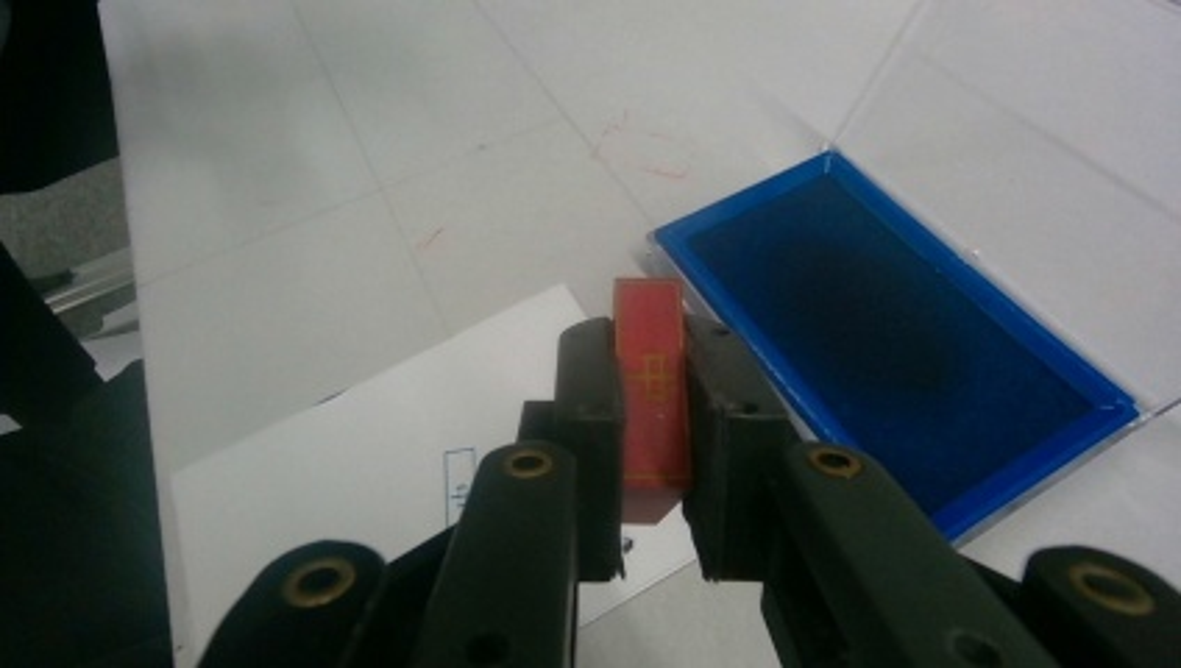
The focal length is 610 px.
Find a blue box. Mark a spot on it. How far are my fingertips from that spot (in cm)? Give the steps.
Where the fingertips would meet: pixel (636, 379), depth ~ 11.2 cm
Blue box: pixel (920, 371), depth ~ 18.4 cm
Forward = object depth - fingertip depth = 18.4 - 11.2 = 7.2 cm
Right of the fingertips ~ 9.3 cm
Down from the fingertips ~ 0.3 cm
Total distance = sqrt(forward**2 + right**2 + down**2) = sqrt(7.2**2 + 9.3**2 + 0.3**2) = 11.8 cm
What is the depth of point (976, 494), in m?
0.16
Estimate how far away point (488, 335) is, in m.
0.22
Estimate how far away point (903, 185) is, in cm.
24.6
